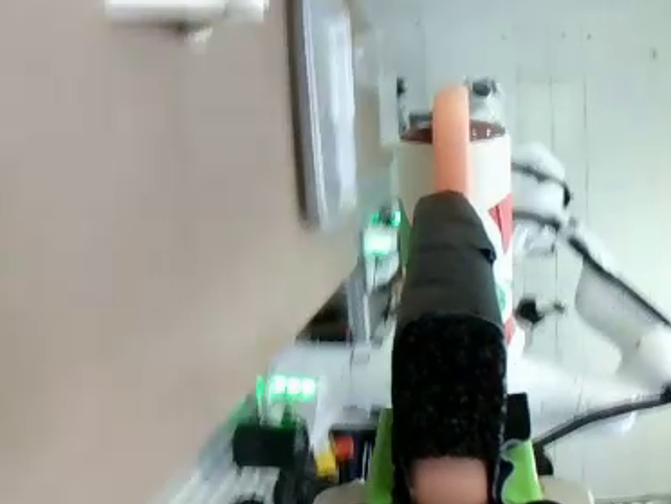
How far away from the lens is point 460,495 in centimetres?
10.3

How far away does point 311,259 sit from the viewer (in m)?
0.902

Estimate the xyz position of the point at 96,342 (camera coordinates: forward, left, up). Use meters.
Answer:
(0.378, 0.146, -0.055)

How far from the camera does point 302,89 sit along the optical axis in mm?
845

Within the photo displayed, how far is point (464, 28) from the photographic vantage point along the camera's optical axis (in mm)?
3939

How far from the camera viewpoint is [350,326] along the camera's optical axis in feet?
8.176

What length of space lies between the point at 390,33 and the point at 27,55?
13.280 feet

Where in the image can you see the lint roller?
(453,174)

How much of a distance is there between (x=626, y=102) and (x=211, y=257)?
375.2 centimetres

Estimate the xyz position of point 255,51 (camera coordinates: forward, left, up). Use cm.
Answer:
(68.4, 9.0, 21.5)

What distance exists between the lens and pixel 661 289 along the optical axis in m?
3.748

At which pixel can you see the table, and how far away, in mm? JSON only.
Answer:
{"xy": [6, 257], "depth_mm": 298}

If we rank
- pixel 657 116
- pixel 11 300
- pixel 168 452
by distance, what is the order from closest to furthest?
pixel 11 300
pixel 168 452
pixel 657 116

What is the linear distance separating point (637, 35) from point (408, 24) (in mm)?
1471

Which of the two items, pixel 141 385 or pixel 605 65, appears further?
pixel 605 65

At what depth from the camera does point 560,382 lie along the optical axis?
1.014 m

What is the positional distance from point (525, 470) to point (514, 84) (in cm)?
407.4

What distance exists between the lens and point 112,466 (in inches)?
15.09

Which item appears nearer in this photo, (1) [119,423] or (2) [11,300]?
(2) [11,300]
